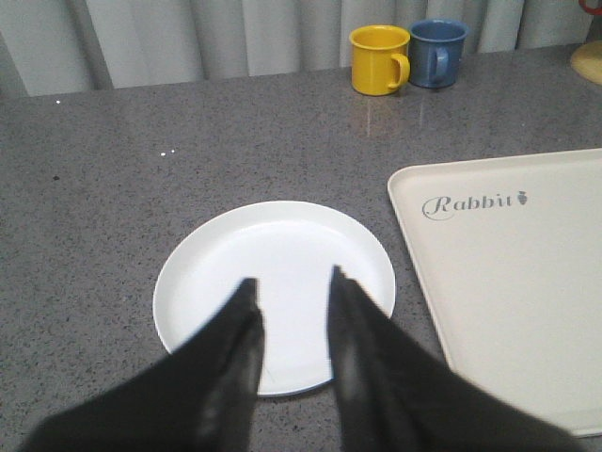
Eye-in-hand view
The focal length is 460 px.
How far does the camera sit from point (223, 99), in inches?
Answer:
About 24.8in
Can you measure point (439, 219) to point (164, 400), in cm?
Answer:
About 38.1cm
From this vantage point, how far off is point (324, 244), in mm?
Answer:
About 411mm
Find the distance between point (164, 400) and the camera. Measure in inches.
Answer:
About 2.6in
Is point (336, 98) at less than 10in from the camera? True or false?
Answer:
False
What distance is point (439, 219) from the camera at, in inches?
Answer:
About 16.5in
